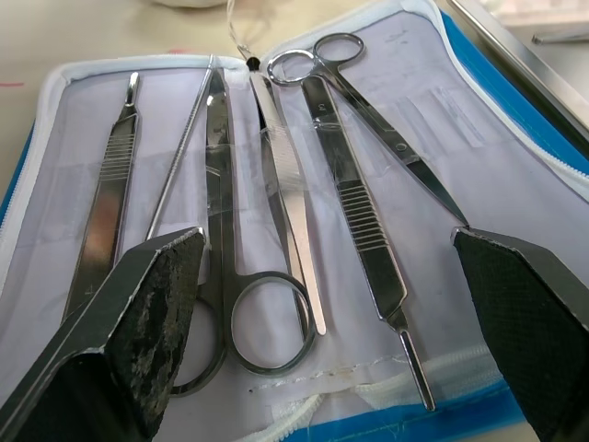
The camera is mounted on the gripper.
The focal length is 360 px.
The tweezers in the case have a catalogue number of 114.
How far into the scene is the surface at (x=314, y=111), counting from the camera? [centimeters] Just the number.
13.5
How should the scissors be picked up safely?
By the handles, keeping clear of the tips
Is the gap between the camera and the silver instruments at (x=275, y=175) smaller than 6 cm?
No.
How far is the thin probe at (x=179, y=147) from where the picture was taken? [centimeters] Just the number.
12.8
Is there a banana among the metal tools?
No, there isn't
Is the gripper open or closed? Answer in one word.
Open
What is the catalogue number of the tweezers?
114
